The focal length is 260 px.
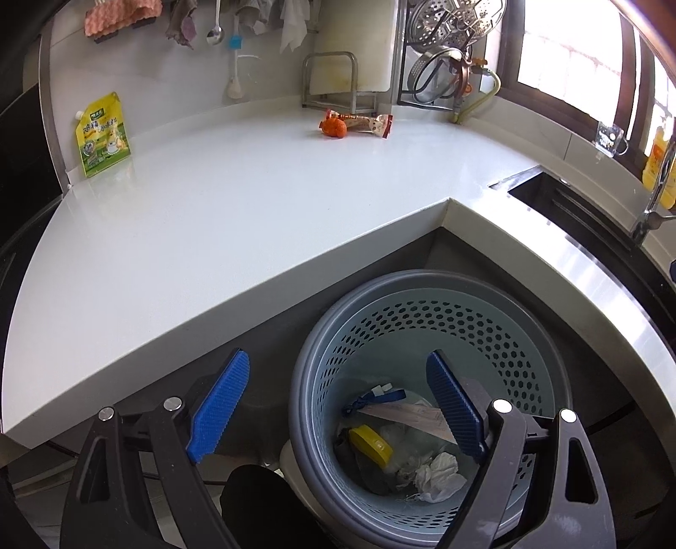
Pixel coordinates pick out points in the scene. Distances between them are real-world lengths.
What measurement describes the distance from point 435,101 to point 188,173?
63.9cm

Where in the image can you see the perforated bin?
[426, 381]

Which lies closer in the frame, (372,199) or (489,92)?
(372,199)

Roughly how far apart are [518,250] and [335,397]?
264mm

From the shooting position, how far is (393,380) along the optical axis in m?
0.381

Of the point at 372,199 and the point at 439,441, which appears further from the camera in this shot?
the point at 439,441

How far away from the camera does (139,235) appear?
177mm

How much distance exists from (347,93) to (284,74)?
0.674 feet

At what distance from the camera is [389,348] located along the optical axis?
32.5 centimetres

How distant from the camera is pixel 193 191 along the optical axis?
230mm

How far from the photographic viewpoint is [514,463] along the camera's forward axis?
4.3cm

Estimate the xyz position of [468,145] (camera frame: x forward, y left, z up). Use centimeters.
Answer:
(44.4, -27.6, 29.2)

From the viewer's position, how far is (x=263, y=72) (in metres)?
0.486

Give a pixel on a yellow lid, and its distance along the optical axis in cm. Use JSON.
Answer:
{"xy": [370, 441], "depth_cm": 28.1}

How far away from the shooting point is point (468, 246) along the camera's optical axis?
263mm

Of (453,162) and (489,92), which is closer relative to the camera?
(453,162)

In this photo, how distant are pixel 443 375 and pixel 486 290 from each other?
196mm

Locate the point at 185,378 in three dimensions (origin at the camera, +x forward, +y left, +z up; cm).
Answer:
(15.3, 10.9, -6.8)

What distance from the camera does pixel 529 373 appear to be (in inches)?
8.57
